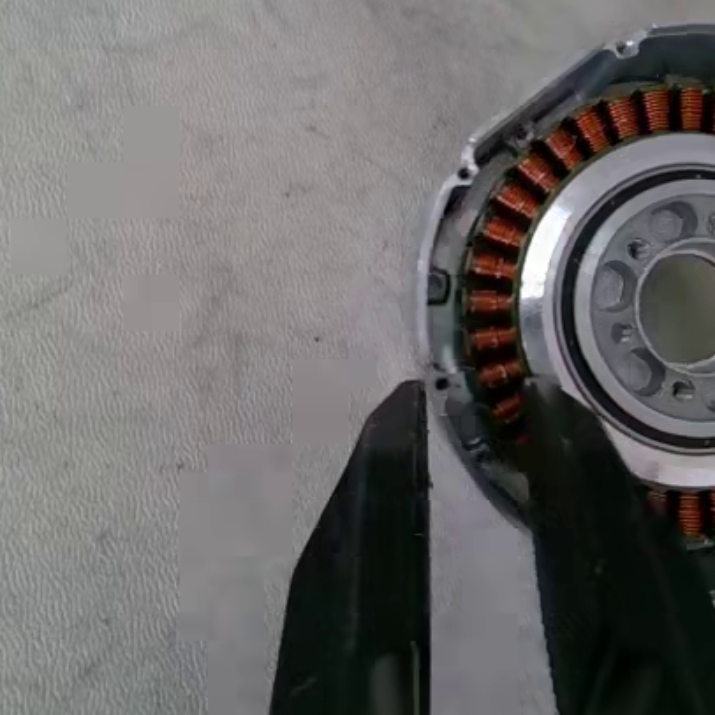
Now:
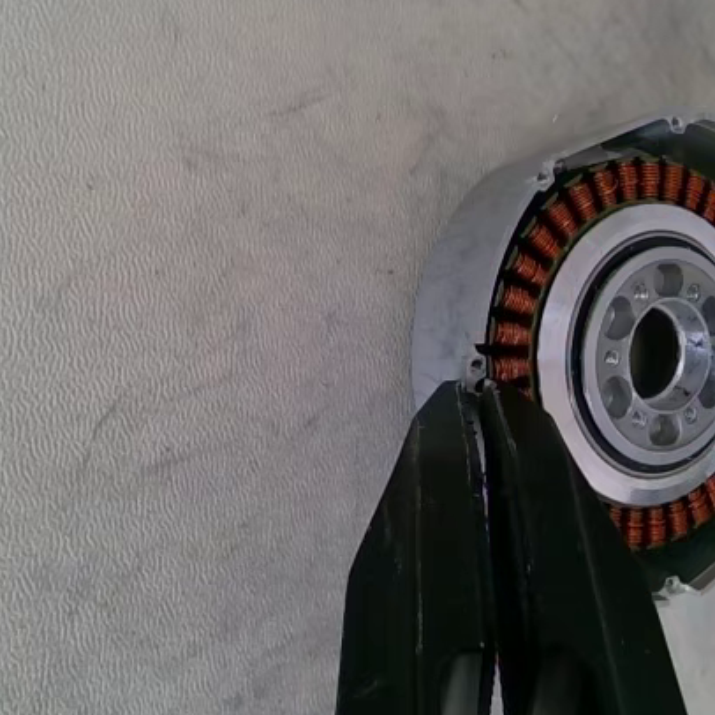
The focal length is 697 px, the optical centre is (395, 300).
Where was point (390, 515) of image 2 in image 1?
on the gripper
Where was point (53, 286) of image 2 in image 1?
out of view
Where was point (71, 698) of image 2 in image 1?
out of view
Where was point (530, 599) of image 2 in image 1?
on the gripper
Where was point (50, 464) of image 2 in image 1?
out of view
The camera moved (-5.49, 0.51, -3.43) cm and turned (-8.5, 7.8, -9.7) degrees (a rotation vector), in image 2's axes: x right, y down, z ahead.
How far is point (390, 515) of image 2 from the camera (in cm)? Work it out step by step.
In image 1: it moves with the camera, so can't triangulate
Depth by eye ≈ 7.1 cm
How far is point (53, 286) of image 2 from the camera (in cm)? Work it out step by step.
In image 1: out of view, so can't triangulate
Depth by eye ≈ 10.3 cm
